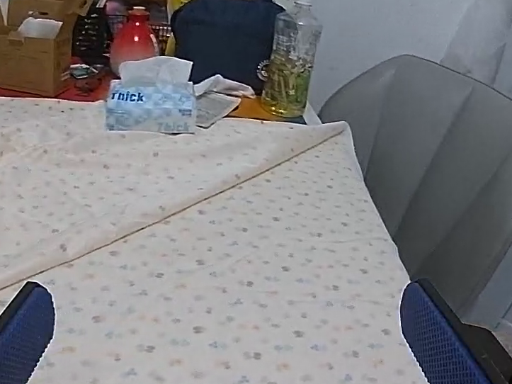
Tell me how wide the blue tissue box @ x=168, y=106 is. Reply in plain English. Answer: roughly 6.9 cm
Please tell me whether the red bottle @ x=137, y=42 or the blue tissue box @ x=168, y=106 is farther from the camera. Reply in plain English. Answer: The red bottle, by depth.
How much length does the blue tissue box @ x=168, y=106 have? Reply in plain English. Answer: About 13.3 cm.
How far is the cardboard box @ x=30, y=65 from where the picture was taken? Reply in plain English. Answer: The cardboard box @ x=30, y=65 sits about 71.7 cm away.
